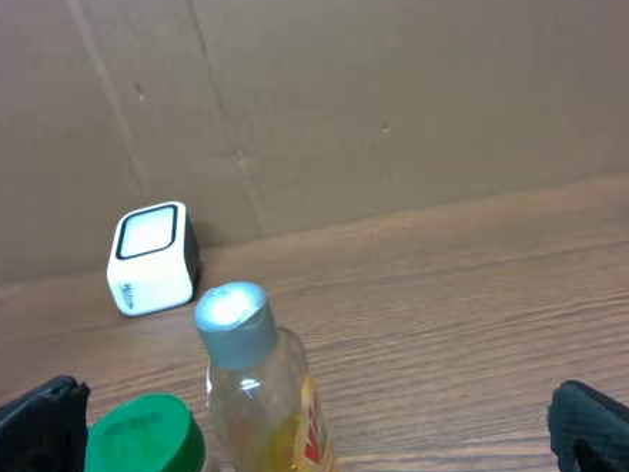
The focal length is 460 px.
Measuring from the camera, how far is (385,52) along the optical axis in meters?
0.545

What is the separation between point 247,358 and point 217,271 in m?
0.418

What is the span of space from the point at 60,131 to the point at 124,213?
0.444 ft

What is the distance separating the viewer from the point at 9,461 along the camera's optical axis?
0.243 feet

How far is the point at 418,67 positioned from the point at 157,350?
432mm

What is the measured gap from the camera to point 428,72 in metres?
0.550

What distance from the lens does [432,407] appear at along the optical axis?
321 millimetres

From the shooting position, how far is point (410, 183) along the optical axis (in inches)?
24.21

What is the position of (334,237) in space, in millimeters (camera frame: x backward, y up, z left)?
(-610, -2, -27)

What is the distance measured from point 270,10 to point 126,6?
172 mm

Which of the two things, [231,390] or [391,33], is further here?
[391,33]

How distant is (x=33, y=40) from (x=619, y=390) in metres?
0.707

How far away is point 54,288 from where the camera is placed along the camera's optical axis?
681 mm

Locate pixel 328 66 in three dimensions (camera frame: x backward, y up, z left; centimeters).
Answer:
(-55.8, 20.6, -1.8)

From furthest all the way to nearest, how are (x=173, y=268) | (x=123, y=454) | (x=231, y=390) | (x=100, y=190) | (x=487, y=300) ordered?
(x=100, y=190), (x=173, y=268), (x=487, y=300), (x=123, y=454), (x=231, y=390)

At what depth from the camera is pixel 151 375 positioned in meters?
0.434

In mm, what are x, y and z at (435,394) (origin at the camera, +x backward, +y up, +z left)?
(-331, -114, -88)

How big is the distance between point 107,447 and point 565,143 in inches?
23.06

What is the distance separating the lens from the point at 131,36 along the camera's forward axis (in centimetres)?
56.5

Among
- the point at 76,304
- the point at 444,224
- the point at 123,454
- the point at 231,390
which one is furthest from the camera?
the point at 76,304

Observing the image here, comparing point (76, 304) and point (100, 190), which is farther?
point (100, 190)

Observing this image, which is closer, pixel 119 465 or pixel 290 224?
pixel 119 465

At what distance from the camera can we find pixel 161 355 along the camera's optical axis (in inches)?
18.07
